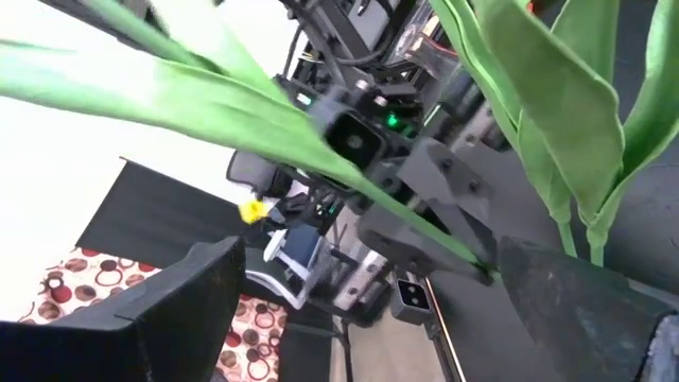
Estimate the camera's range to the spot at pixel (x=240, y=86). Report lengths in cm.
11 centimeters
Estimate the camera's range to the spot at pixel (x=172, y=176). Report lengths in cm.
273 centimeters
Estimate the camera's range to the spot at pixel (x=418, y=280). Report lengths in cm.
49 centimeters
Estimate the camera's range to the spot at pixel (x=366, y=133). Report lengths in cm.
22 centimeters
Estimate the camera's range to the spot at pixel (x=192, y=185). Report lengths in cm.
278 centimeters
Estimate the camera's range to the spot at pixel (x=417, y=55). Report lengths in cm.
49 centimeters
